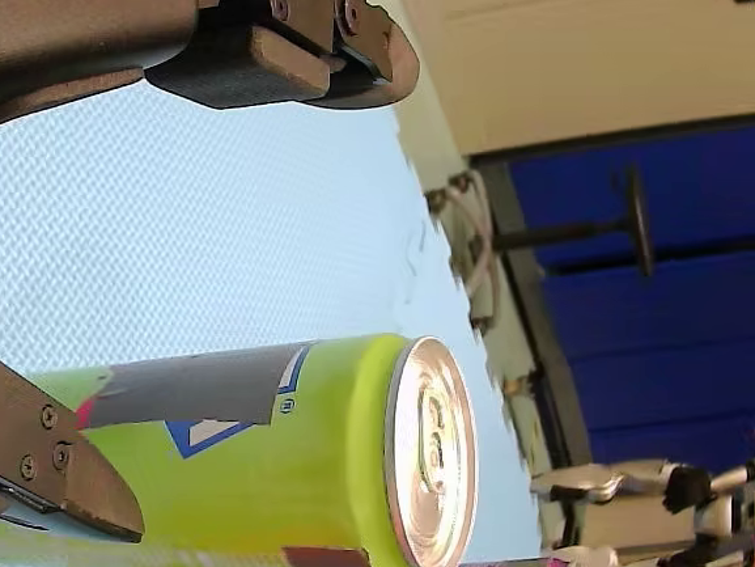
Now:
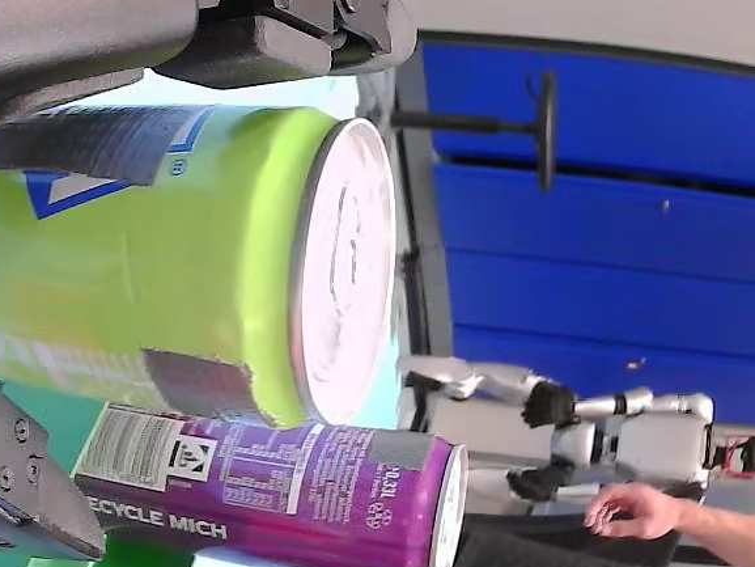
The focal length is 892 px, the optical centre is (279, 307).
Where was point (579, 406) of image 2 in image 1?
[714, 483]
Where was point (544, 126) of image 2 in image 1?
[636, 218]
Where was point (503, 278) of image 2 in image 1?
[626, 376]
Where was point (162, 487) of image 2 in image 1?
out of view
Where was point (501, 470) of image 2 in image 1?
[652, 560]
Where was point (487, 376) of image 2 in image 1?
[626, 474]
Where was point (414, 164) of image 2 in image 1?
[523, 284]
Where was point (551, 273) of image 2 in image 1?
[670, 360]
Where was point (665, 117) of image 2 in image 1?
[745, 180]
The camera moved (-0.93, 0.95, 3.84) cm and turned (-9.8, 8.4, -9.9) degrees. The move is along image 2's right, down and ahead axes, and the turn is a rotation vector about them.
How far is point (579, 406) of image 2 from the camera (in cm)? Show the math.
Same point in image 1: (714, 483)
Lens distortion: too large to triangulate
Depth ~ 231.6 cm
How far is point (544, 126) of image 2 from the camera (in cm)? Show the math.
Same point in image 1: (636, 218)
Lens distortion: too large to triangulate
Depth ~ 211.9 cm
